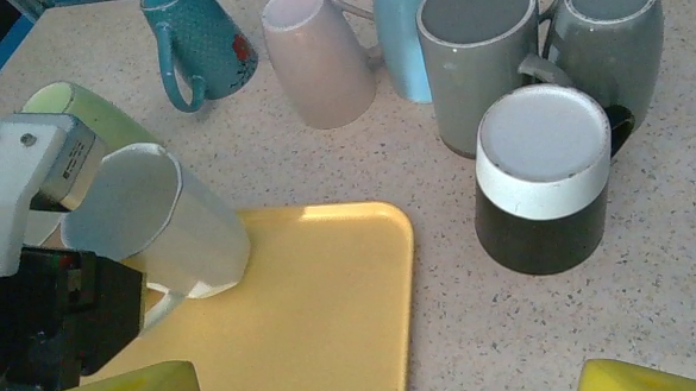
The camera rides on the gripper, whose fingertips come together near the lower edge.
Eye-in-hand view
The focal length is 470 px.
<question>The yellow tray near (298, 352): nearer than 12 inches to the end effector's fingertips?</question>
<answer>yes</answer>
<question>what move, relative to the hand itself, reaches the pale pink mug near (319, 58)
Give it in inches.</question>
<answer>2.0 inches left, 0.7 inches up and 12.5 inches forward</answer>
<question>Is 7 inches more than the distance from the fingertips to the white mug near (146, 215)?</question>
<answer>no</answer>
